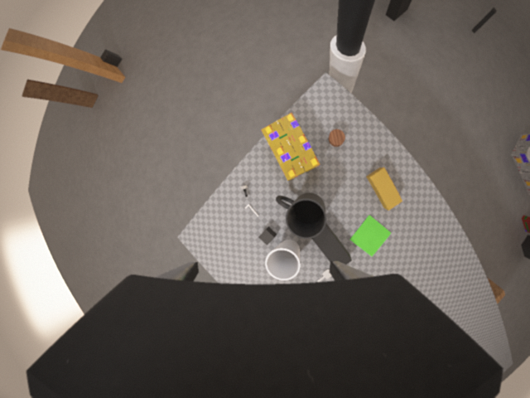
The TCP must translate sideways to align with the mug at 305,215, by 10 centimeters right.
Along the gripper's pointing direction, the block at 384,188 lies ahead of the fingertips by 29 centimeters.
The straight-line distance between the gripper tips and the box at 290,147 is 34 centimeters.
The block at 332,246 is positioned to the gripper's right.
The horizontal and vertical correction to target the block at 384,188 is 26 centimeters right and 2 centimeters up.
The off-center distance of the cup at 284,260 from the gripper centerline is 5 centimeters right.
